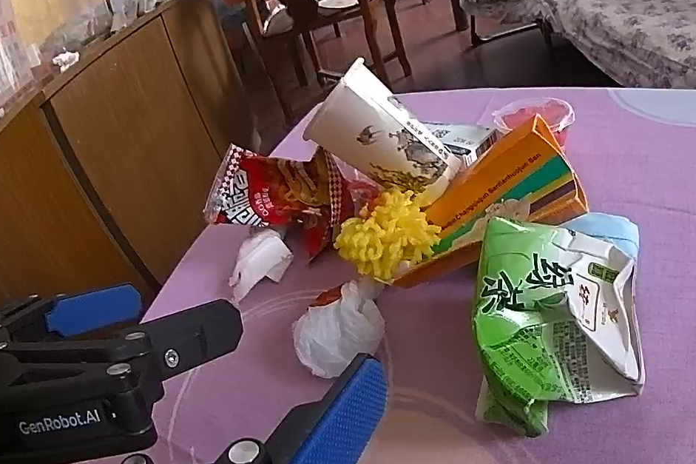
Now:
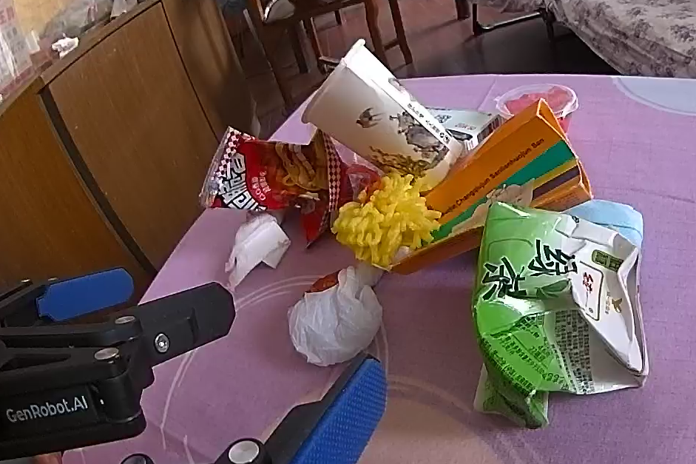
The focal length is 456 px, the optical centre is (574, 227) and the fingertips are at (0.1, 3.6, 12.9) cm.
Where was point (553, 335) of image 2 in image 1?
[551, 346]
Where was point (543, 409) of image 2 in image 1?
[542, 418]
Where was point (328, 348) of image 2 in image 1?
[332, 361]
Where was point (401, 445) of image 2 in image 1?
[407, 456]
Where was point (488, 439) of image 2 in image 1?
[490, 448]
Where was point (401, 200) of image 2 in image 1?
[402, 215]
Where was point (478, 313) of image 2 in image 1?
[478, 326]
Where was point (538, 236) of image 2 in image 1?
[536, 250]
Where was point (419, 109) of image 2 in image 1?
[418, 126]
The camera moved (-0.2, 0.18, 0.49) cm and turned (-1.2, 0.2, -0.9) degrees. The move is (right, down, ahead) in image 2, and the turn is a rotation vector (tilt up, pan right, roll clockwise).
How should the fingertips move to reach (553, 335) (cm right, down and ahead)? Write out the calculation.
In image 1: (551, 346)
Lens distortion: small
Without the rotation = (551, 346) rotated by (1.2, -0.2, 0.9) degrees = (548, 335)
Shift in x = 548 - 553 = -5 px, too small to triangulate
Depth ≈ 16.5 cm
Right of the camera = (x - centre x) * depth / focal length = (553 - 574) * 16.5 / 456 = -0.8 cm
Down from the camera = (y - centre y) * depth / focal length = (335 - 227) * 16.5 / 456 = 3.9 cm
Offset = (right, down, depth) - fingertips = (-0.8, 3.9, 16.5) - (0.1, 3.6, 12.9) = (-0.9, 0.3, 3.6) cm
Between the fingers? no
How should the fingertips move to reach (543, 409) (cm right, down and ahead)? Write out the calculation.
In image 1: (542, 418)
Lens distortion: small
Without the rotation = (542, 418) rotated by (1.2, -0.2, 0.9) degrees = (538, 406)
Shift in x = 538 - 543 = -5 px, too small to triangulate
Depth ≈ 16.0 cm
Right of the camera ≈ -1.2 cm
Down from the camera ≈ 6.8 cm
Offset = (right, down, depth) - fingertips = (-1.2, 6.8, 16.0) - (0.1, 3.6, 12.9) = (-1.3, 3.2, 3.1) cm
Between the fingers? no
